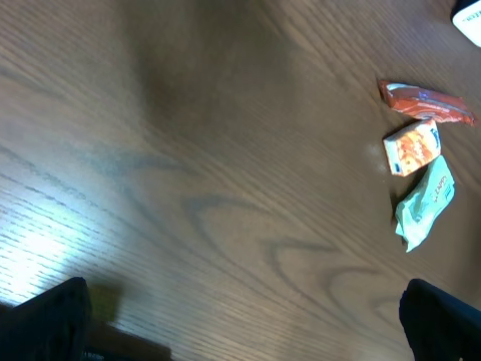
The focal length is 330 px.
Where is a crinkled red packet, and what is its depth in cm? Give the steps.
Position in the image: (417, 101)
Opposite edges: (423, 119), (430, 91)
Apparent size = √((430 − 423)² + (119 − 91)²) = 29 px
Actual size ≈ 3.6 cm
Distance = focal length × actual size / apparent size = 330 × 3.6 / 29 = 41.0 cm
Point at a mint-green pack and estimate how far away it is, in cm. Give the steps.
Position in the image: (428, 200)
Opposite edges: (401, 235), (450, 172)
Apparent size = √((450 − 401)² + (235 − 172)²) = 80 px
Actual size ≈ 11.1 cm
Distance = focal length × actual size / apparent size = 330 × 11.1 / 80 = 45.8 cm
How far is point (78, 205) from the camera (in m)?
0.312
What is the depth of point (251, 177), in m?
0.374
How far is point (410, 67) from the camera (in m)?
0.443
